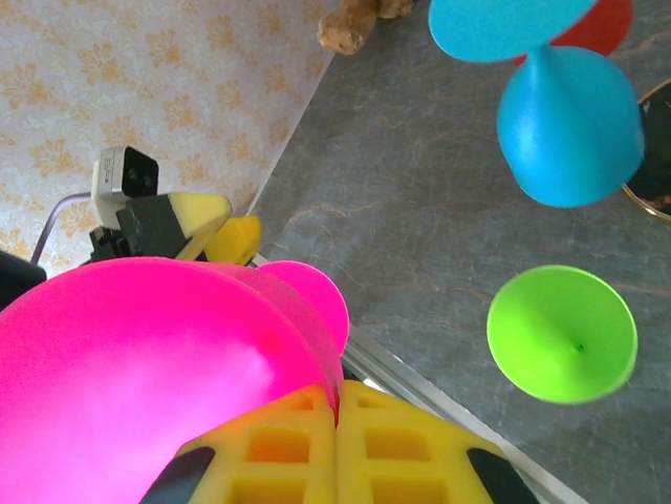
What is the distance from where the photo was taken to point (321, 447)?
64mm

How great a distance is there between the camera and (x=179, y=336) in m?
0.13

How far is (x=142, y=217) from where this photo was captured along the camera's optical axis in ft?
0.91

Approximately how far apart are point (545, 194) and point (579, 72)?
8.9cm

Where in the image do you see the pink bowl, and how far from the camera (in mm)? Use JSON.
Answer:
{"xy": [146, 368], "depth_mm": 125}

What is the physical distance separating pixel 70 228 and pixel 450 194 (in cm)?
55.1

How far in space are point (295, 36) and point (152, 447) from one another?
0.75 m

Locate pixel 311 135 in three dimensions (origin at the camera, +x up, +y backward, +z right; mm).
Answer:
(188, -684, -46)

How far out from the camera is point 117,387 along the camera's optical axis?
12.3cm

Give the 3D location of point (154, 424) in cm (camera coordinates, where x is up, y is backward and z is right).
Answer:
(-5.5, -12.6, -5.7)

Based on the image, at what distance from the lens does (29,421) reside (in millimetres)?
110

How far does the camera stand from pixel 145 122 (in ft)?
2.03

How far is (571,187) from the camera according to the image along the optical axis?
0.861 feet

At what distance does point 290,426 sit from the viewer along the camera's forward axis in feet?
0.23

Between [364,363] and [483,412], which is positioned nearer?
[483,412]

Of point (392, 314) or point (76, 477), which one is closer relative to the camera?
point (76, 477)

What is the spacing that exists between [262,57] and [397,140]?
1.012 feet
